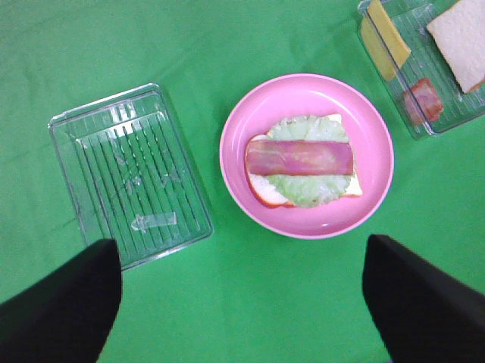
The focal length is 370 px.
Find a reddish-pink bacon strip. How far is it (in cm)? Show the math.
Pixel: (268, 156)
Edge pixels: (246, 158), (352, 158)
Span in pixels = 352 - 246 = 106 px
Real span ≈ 12.8 cm
Distance from the camera = focal length · real span / span in pixels = 370 · 12.8 / 106 = 44.7 cm
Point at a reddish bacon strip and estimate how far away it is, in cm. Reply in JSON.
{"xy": [425, 94], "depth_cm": 42.4}
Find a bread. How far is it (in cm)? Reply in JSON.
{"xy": [457, 30], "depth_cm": 48.4}
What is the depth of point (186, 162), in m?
0.475
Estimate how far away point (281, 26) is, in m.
0.522
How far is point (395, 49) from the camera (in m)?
0.451
